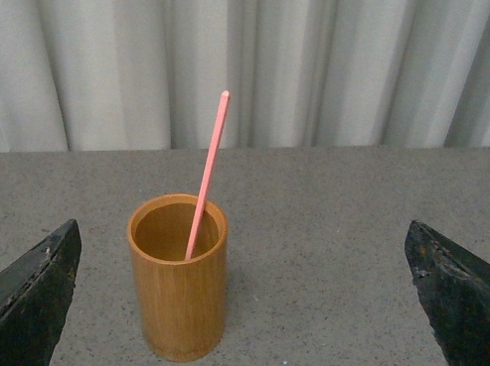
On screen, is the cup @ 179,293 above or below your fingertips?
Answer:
The cup @ 179,293 appears below the fingertips in the 2D image.
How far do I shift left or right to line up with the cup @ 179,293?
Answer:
I'd say 26 mm left.
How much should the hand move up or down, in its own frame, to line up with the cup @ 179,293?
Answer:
I'd say 180 mm down.
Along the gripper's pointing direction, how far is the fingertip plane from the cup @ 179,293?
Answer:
Approximately 126 mm.
